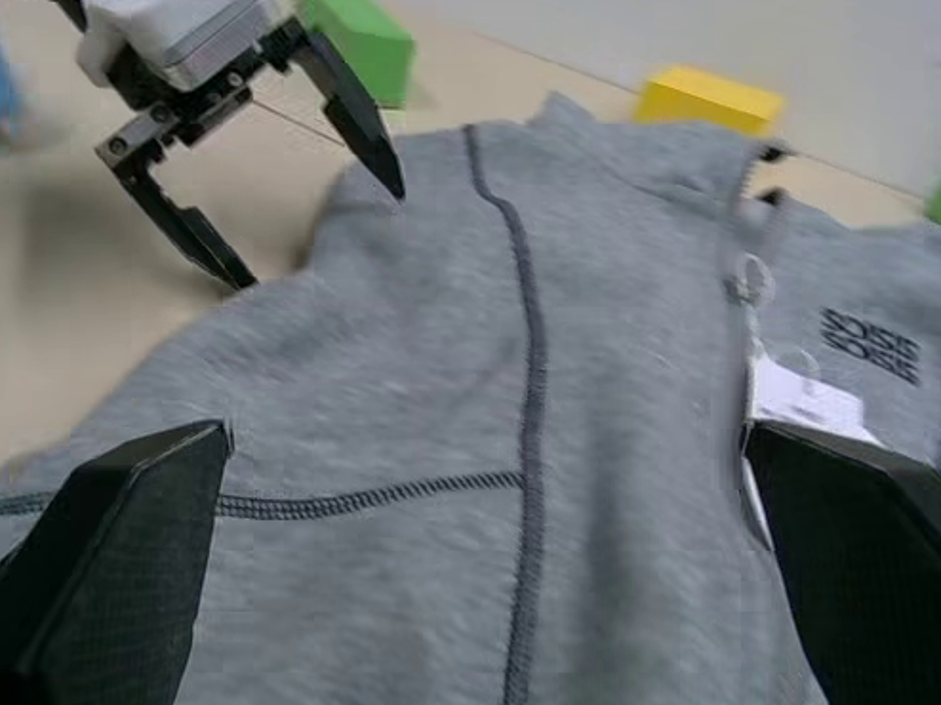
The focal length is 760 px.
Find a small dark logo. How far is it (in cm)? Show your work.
Location: (852, 336)
Edge pixels: (821, 319), (917, 364)
Size in pixels = sqrt((917 - 821)^2 + (364 - 319)^2) = 106 px
Real size: about 4.3 cm
Distance = focal length * real size / size in pixels = 760 * 4.3 / 106 = 30.8 cm
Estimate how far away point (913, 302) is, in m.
0.315
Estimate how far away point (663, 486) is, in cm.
21.0
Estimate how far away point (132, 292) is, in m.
0.280
